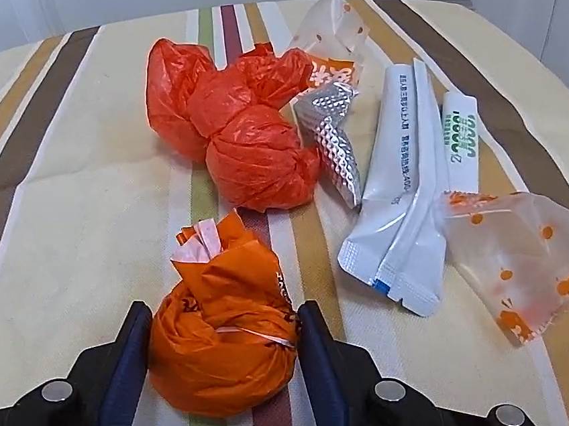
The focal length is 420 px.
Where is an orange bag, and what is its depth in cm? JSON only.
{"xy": [223, 333], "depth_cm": 10.2}
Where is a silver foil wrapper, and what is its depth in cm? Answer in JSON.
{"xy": [319, 124], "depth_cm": 17.2}
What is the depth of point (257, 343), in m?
0.099
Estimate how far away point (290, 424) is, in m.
0.116
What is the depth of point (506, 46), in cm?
26.5
